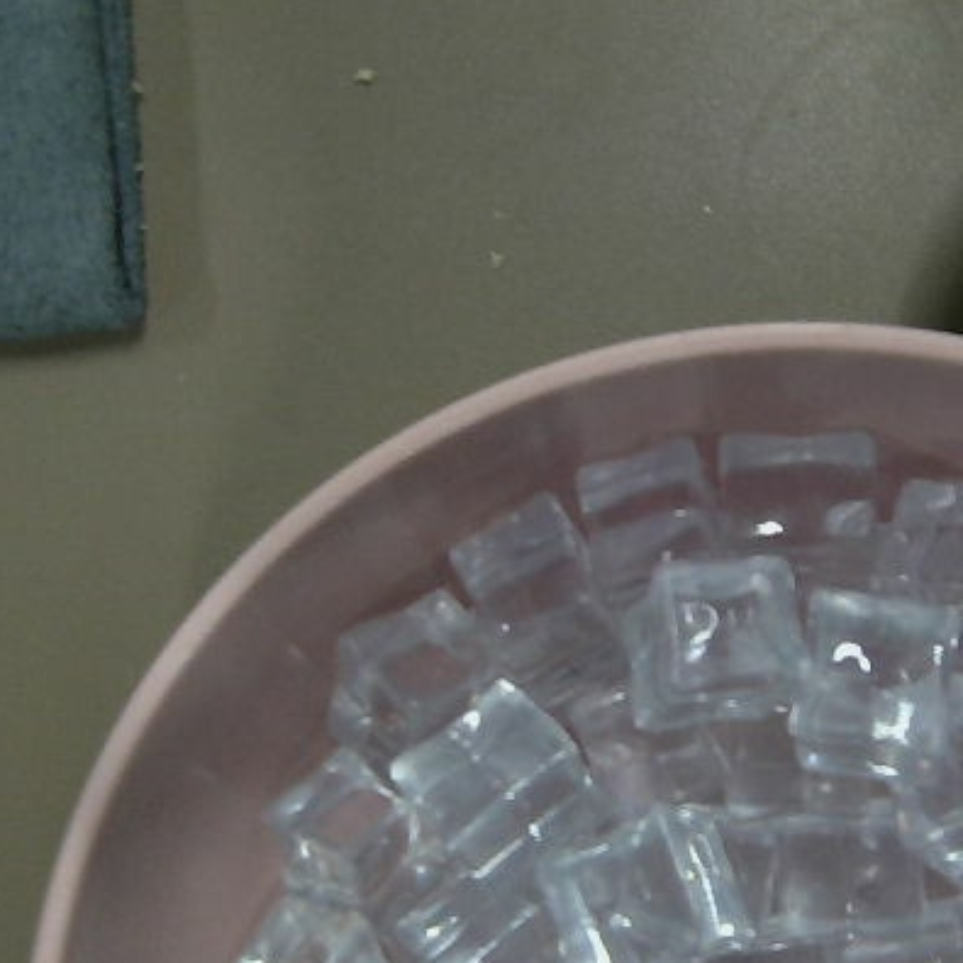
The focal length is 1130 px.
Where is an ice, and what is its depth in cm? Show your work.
Position in the image: (881, 649)
Opposite edges: (859, 773), (887, 597)
Apparent size = sqrt((887 - 859)**2 + (773 - 597)**2) = 178 px
Real size ~ 2.8 cm
Distance = focal length * real size / apparent size = 1130 * 2.8 / 178 = 17.8 cm
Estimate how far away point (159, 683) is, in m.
0.144
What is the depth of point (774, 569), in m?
0.176
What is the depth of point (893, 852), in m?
0.177
